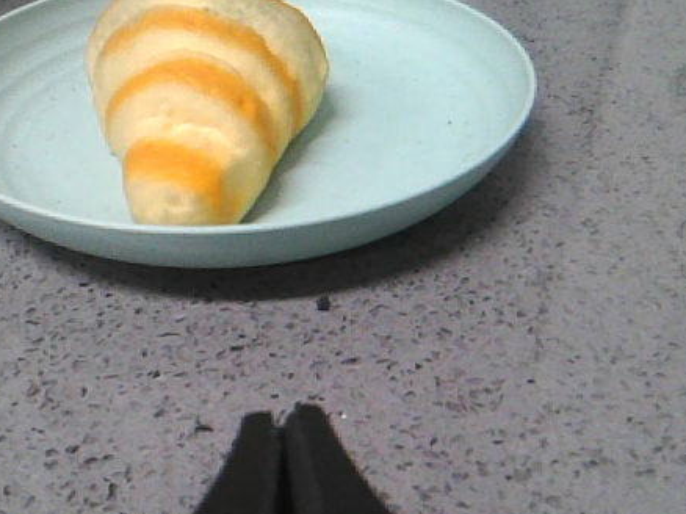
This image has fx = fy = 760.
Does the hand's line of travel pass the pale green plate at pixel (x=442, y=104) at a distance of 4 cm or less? no
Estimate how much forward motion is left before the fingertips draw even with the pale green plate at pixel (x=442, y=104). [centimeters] 18.5 cm
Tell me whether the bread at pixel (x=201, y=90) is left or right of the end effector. left
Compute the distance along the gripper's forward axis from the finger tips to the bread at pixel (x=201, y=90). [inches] 5.1 in
